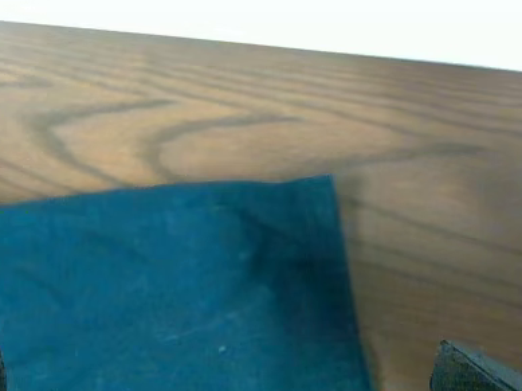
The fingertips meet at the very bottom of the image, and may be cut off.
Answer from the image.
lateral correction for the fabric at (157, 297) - Left: 3 cm.
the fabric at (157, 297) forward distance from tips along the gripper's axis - 14 cm.
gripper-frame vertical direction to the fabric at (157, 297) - Down.
